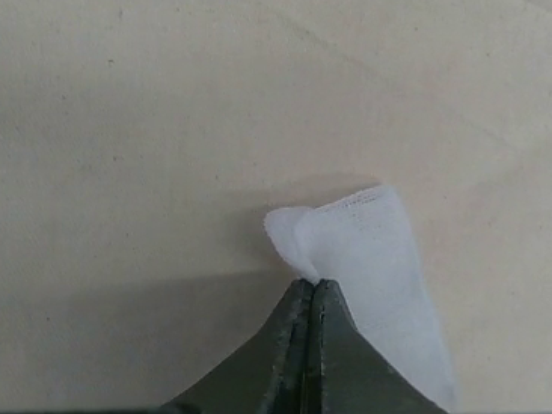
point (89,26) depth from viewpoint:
5.3 inches
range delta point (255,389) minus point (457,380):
-3.8 inches
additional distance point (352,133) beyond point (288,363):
2.6 inches
